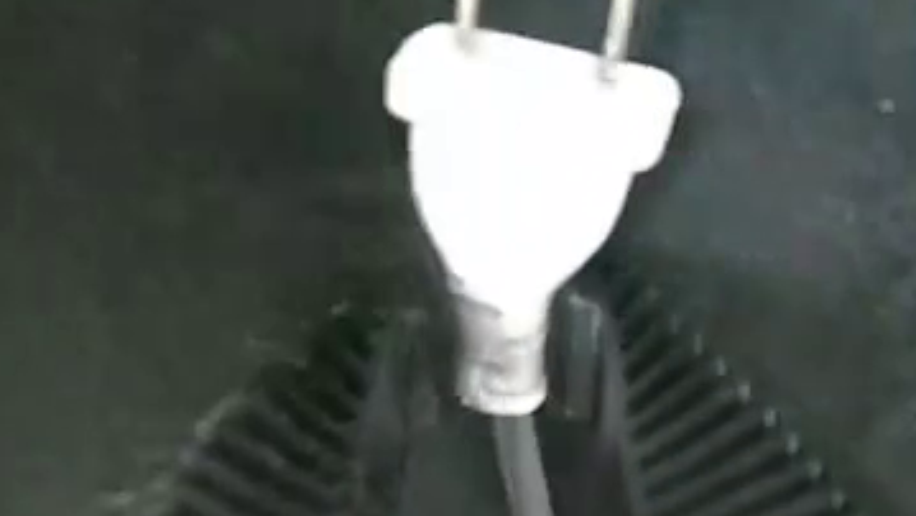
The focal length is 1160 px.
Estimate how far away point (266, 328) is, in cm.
12.1
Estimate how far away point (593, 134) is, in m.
0.103
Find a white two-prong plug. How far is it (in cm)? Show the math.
Position in the image: (531, 131)
Edges: (386, 82), (625, 198)
Size in the image = sqrt((625 - 386)^2 + (198 - 82)^2) = 266 px
Actual size ≈ 2.4 cm
Distance = focal length * actual size / size in the image = 1160 * 2.4 / 266 = 10.5 cm
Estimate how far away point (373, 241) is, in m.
0.115
